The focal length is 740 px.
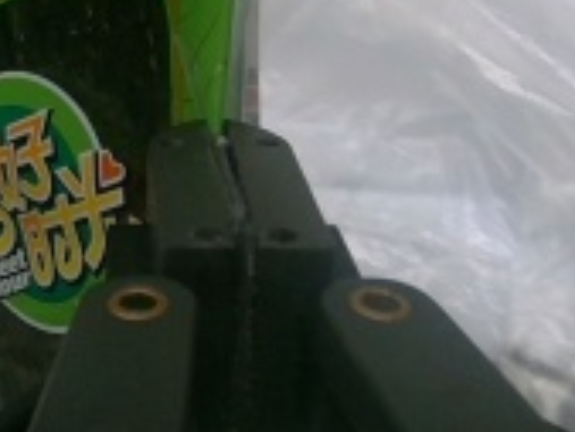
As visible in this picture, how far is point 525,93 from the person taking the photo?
23.6 centimetres

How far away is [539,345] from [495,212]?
0.04m

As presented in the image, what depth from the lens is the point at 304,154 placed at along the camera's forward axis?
28.2 centimetres

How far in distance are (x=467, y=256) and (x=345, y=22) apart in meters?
0.09

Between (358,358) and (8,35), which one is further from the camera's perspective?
(8,35)

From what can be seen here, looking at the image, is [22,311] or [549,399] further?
[549,399]

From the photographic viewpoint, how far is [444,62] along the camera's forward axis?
24.2 cm

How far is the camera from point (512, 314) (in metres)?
0.24

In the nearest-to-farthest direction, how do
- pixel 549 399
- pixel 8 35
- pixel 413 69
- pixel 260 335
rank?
1. pixel 260 335
2. pixel 8 35
3. pixel 549 399
4. pixel 413 69

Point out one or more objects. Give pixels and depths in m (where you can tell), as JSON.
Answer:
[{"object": "green snack packet", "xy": [62, 158], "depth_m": 0.128}, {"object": "clear plastic bag", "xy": [539, 76]}]

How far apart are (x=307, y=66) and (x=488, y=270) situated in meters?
0.10

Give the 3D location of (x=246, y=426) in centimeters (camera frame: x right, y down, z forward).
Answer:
(-0.5, 2.3, 8.4)

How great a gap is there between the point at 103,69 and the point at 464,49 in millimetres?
146

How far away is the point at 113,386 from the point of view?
60 millimetres

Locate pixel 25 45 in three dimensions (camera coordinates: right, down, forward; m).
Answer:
(-0.046, -0.030, 0.124)

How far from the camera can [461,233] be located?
0.26 m

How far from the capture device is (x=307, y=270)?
80 mm

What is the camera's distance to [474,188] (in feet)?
0.87
